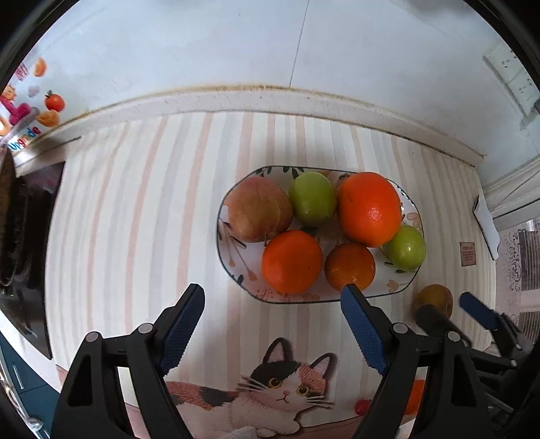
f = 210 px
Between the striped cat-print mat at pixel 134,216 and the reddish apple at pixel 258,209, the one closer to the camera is the reddish apple.
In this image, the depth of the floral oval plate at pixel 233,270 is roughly 8 inches.
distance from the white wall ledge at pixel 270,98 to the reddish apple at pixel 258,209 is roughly 8 inches
